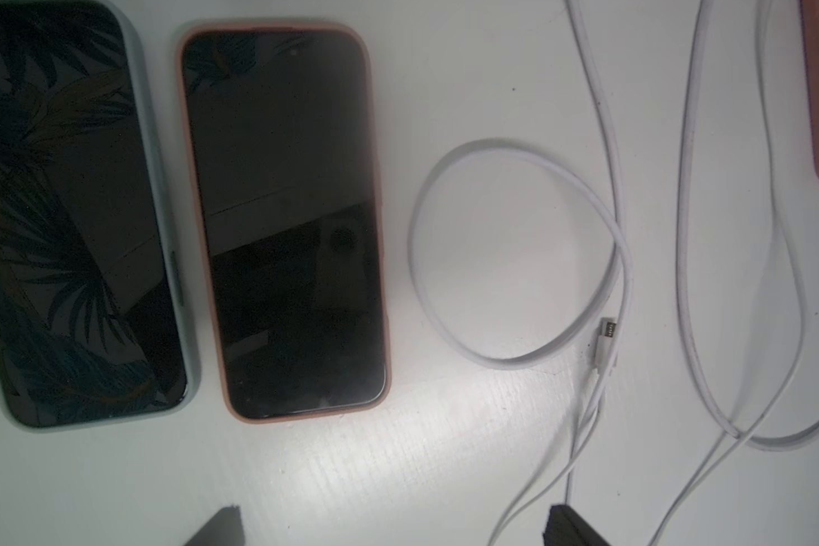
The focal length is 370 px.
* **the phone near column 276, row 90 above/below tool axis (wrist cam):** up 0.093 m
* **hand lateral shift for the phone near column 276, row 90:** left 0.045 m
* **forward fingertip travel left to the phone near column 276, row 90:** 0.104 m
